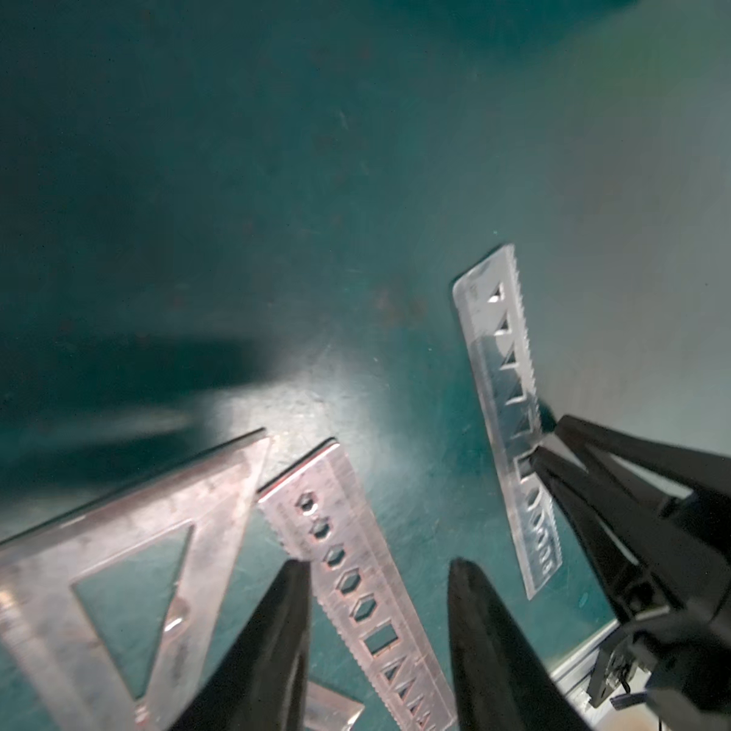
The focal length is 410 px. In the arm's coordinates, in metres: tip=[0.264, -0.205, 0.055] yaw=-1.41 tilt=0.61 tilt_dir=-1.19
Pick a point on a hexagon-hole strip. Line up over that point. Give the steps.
Hexagon-hole strip: pixel (341, 537)
Going straight down, the gripper lands at: (303, 481)
Error right in the picture ≈ 0.013 m
Error up in the picture ≈ -0.027 m
Picture right, in the arm's axes = (cos(yaw), sin(yaw)) = (cos(-1.41), sin(-1.41)) = (0.160, -0.987)
Picture up, in the arm's axes = (-sin(yaw), cos(yaw)) = (0.987, 0.160)
Move = error right × picture right + error up × picture up = 0.013 × (0.160, -0.987) + (-0.027) × (0.987, 0.160) = (-0.025, -0.017) m
New position = tip + move = (0.264, -0.205) + (-0.025, -0.017) = (0.239, -0.222) m
Length of the move = √((-0.025)² + (-0.017)²) = 0.030 m
Already lined up (within 0.02 m)? 0.030 ≥ 0.02, so no
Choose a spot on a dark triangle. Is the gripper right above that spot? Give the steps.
Dark triangle: pixel (106, 543)
Going straight down, the gripper lands at: (303, 481)
Error right in the picture ≈ -0.052 m
Error up in the picture ≈ 0.003 m
Picture right, in the arm's axes = (cos(yaw), sin(yaw)) = (cos(-1.41), sin(-1.41)) = (0.160, -0.987)
Picture up, in the arm's axes = (-sin(yaw), cos(yaw)) = (0.987, 0.160)
Move = error right × picture right + error up × picture up = -0.052 × (0.160, -0.987) + 0.003 × (0.987, 0.160) = (-0.005, 0.052) m
New position = tip + move = (0.264, -0.205) + (-0.005, 0.052) = (0.259, -0.153) m
Length of the move = √((-0.005)² + 0.052²) = 0.052 m
Lined up (within 0.02 m)? 0.052 ≥ 0.02, so no
